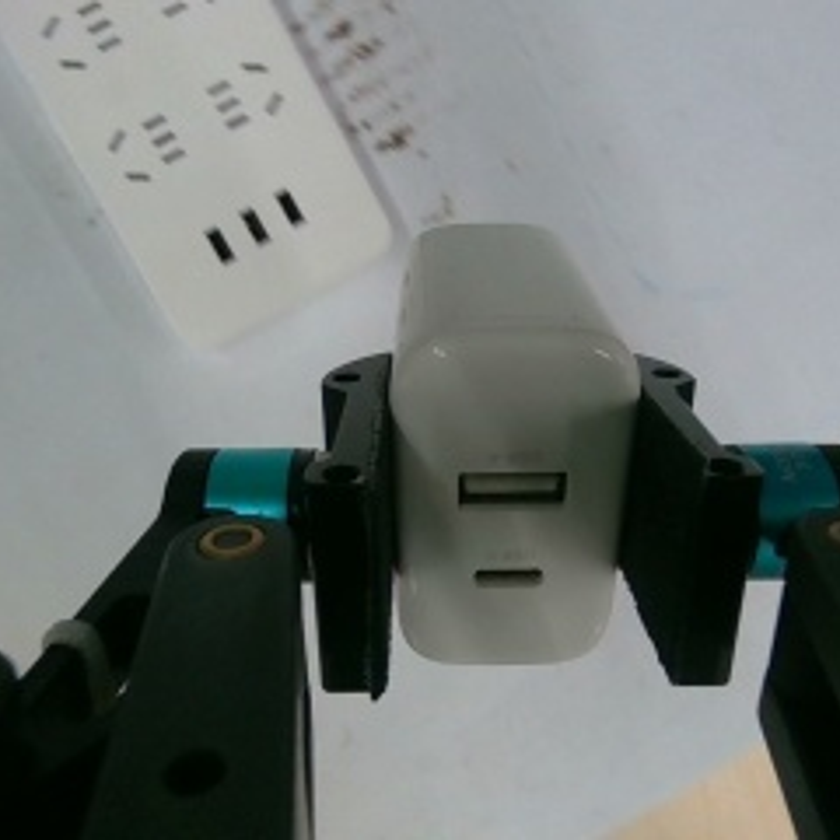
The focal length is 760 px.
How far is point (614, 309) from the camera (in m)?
0.315
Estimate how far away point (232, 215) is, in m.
0.267
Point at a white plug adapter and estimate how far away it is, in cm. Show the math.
Pixel: (516, 369)
Edge pixels: (397, 444), (628, 444)
Size in pixels = 628 - 397 = 231 px
True size ≈ 3.0 cm
Depth = focal length × true size / size in pixels = 760 × 3.0 / 231 = 9.9 cm
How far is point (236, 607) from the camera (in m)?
0.065
